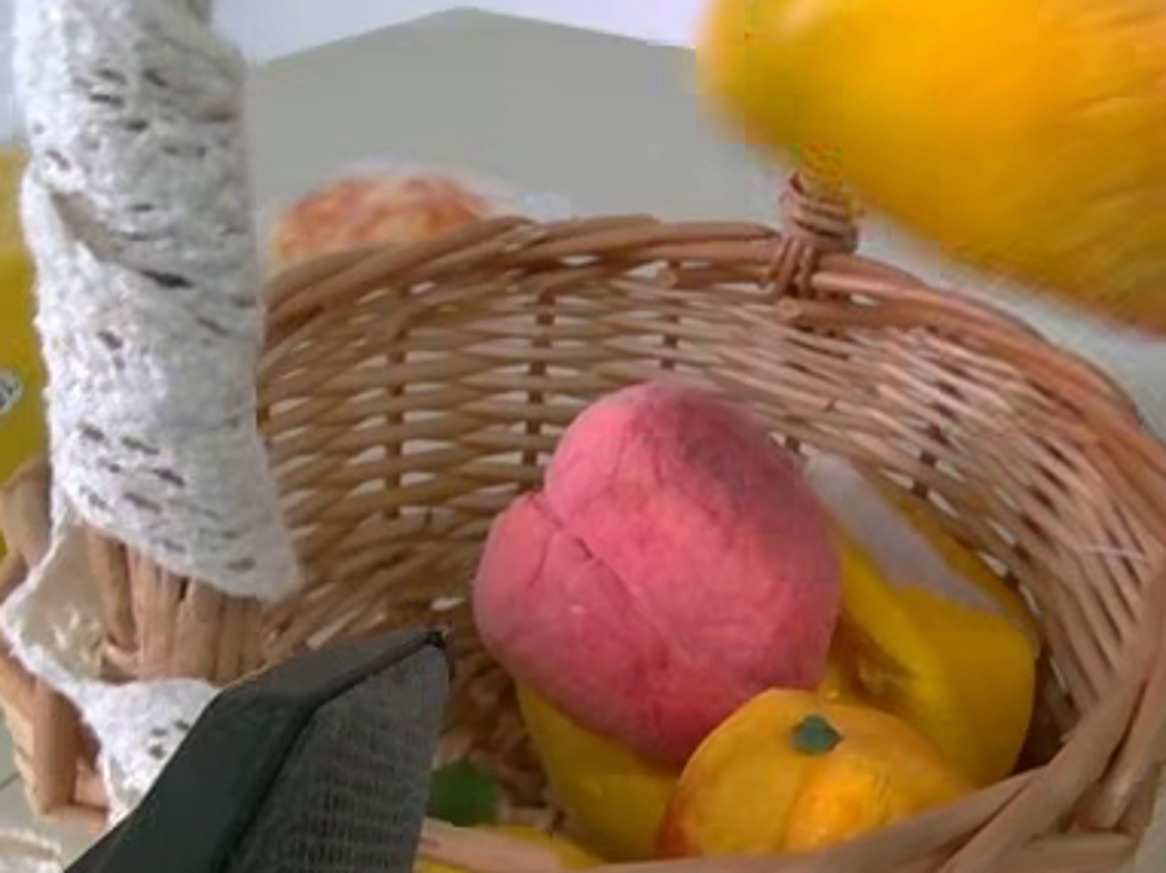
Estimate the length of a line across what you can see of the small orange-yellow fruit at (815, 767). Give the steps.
True size ≈ 3.9 cm
Edges: (680, 776), (951, 759)
Size in the image = √((951 − 680)² + (776 − 759)²) = 272 px
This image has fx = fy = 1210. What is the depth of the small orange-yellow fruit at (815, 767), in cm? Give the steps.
Depth = focal length × true size ÷ size in the image = 1210 × 3.9 ÷ 272 = 17.3 cm
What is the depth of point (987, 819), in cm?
13.9
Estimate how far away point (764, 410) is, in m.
0.29
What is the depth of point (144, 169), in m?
0.08
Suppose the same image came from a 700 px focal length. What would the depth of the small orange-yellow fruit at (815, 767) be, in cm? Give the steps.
Depth = focal length × true size ÷ size in the image = 700 × 3.9 ÷ 272 = 10.0 cm
